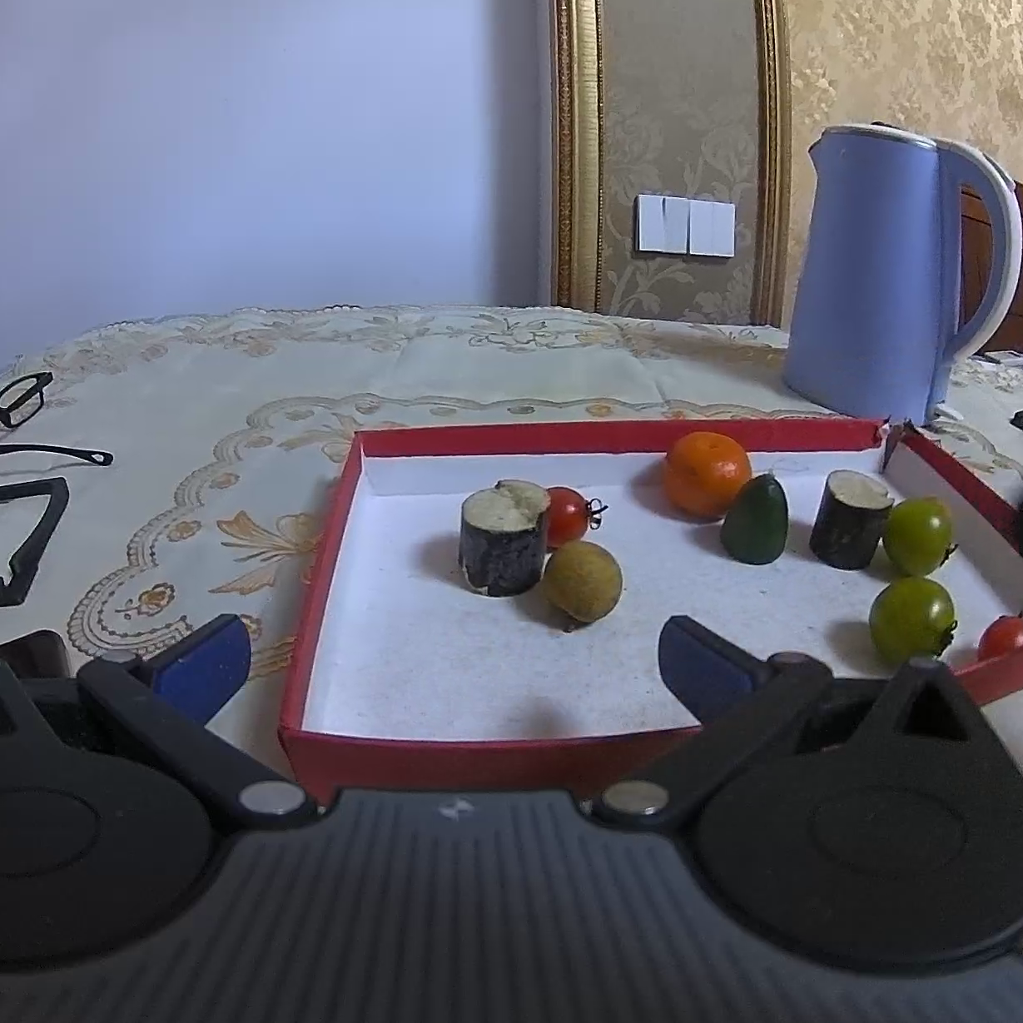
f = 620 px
If the items were listed from top to bottom as they appear in the image, would the blue kettle come after the dark green fruit @ (752,533)?
No
Suppose the blue kettle and the yellow-brown round fruit @ (581,579) swapped spots. In the image, which side of the blue kettle would the yellow-brown round fruit @ (581,579) then be on: left or right?
Right
Exchanging the yellow-brown round fruit @ (581,579) with the dark green fruit @ (752,533), does the dark green fruit @ (752,533) travel toward the image's left or right side?
Left
Ranking the objects by how close they appear to the image's bottom edge, closest first, does the yellow-brown round fruit @ (581,579) rank above the blue kettle?
Yes
Is the dark green fruit @ (752,533) less or more of a hazard to an arm working on the right side of the view than to one on the left?
More
